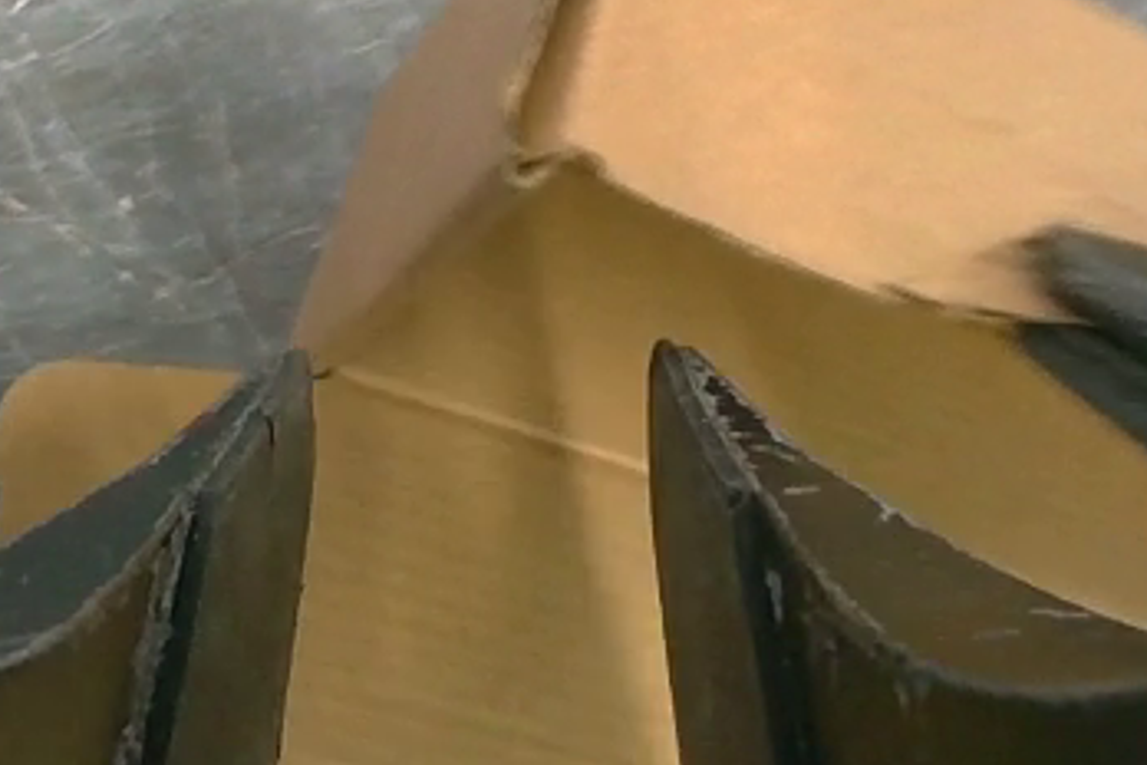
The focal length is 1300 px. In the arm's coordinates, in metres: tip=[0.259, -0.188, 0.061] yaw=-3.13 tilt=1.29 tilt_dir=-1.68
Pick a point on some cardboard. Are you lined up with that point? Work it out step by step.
Cardboard: pixel (736, 110)
Going straight down, the gripper lands at: (349, 480)
Offset right in the image ≈ 0.015 m
Offset up in the image ≈ 0.022 m
Image right, in the arm's axes = (cos(yaw), sin(yaw)) = (cos(-3.13), sin(-3.13)) = (-1.000, -0.012)
Image up, in the arm's axes = (-sin(yaw), cos(yaw)) = (0.012, -1.000)
Move = offset right × image right + offset up × image up = 0.015 × (-1.000, -0.012) + 0.022 × (0.012, -1.000) = (-0.015, -0.022) m
Target = tip + move = (0.259, -0.188) + (-0.015, -0.022) = (0.244, -0.210) m
Distance to move = √((-0.015)² + (-0.022)²) = 0.027 m
Lined up (within 0.02 m)? 0.027 ≥ 0.02, so no
